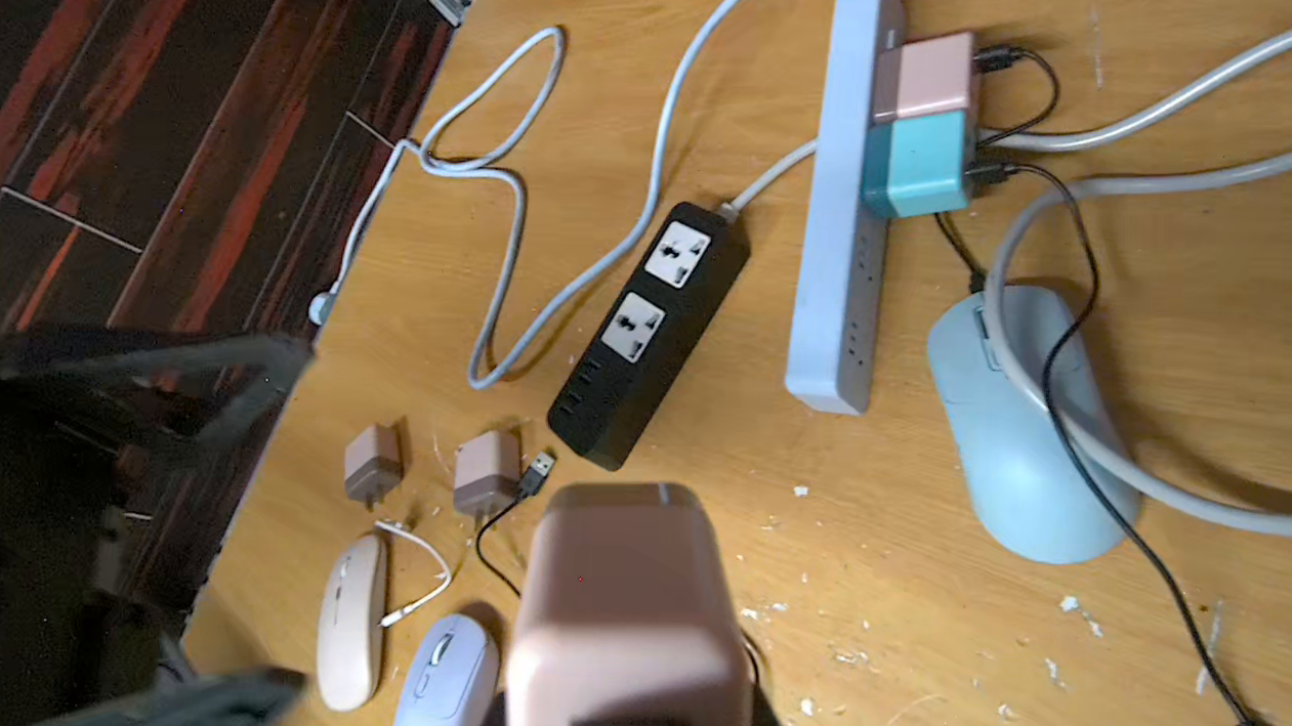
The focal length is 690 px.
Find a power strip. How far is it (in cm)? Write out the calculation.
Pixel: (678, 285)
Opposite edges: (576, 452), (721, 214)
Size in pixels = sqrt((721 - 576)^2 + (452 - 214)^2) = 279 px
Physical size: about 15.8 cm
Distance = focal length * physical size / size in pixels = 690 * 15.8 / 279 = 39.1 cm
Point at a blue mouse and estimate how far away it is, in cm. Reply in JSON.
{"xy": [1040, 511], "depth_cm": 26.6}
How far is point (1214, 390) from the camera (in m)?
0.27
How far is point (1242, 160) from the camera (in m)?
0.29
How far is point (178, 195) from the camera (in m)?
0.68
